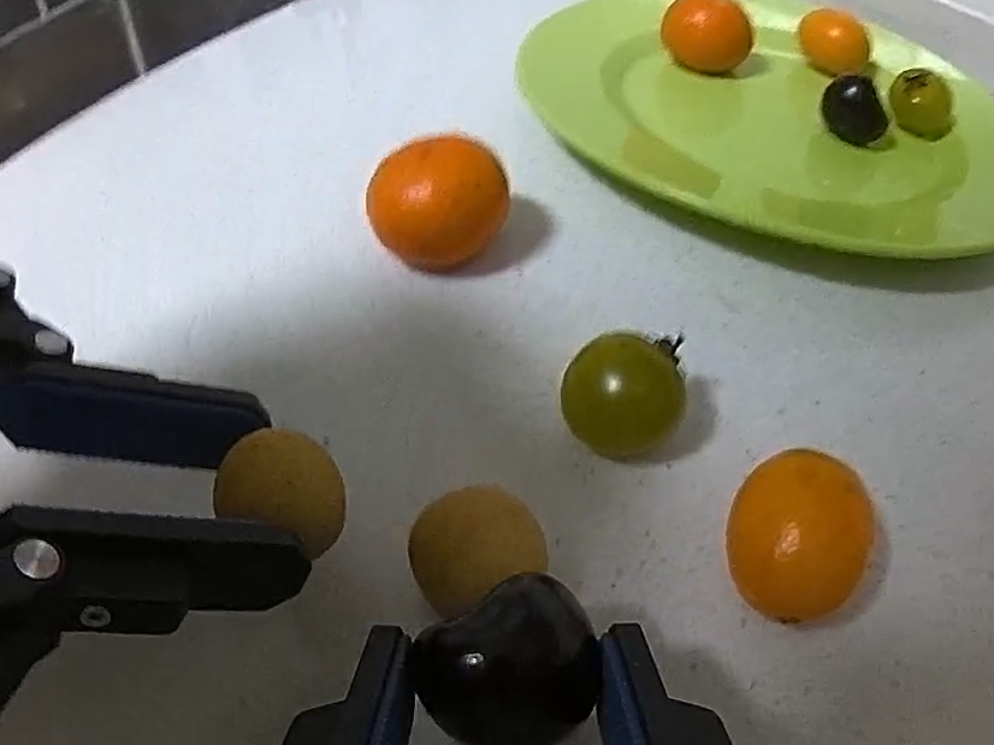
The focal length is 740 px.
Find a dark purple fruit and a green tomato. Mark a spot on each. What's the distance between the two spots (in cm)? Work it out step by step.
Dark purple fruit: at (509, 674), depth ≈ 10.3 cm
Green tomato: at (623, 386), depth ≈ 15.7 cm
Gap in the image plane ≈ 5.1 cm
Depth gap = 15.7 - 10.3 = 5.4 cm
Distance = sqrt(gap in the image plane^2 + depth gap^2) = sqrt(5.1^2 + 5.4^2) = 7.4 cm
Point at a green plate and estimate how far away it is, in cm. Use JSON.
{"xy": [737, 148], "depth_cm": 24.6}
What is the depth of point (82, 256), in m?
0.23
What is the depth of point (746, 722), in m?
0.13
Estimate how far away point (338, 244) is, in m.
0.22
